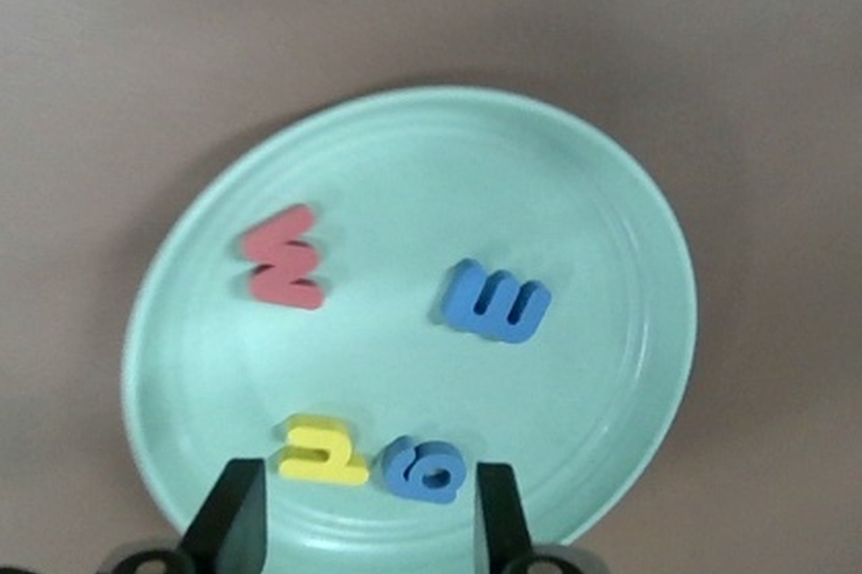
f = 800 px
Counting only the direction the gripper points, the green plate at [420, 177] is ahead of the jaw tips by 11.4 cm.
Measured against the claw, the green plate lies right.
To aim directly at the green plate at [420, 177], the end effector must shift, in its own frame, up.
